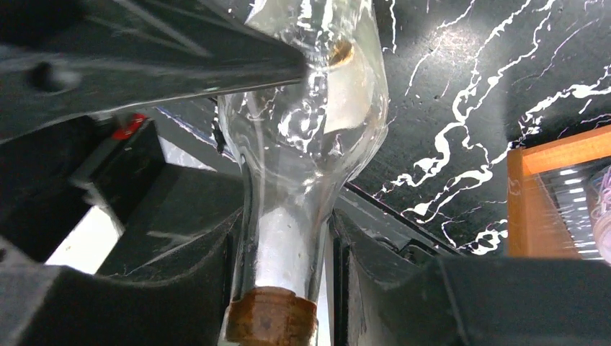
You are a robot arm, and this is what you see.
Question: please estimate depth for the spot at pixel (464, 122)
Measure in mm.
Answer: 270

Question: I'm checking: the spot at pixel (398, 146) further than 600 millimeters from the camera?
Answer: nope

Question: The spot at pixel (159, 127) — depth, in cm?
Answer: 47.7

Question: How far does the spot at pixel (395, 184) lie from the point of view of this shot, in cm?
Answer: 34.5

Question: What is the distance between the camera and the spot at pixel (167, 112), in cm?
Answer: 45.0

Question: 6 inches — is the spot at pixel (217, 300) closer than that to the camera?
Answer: yep

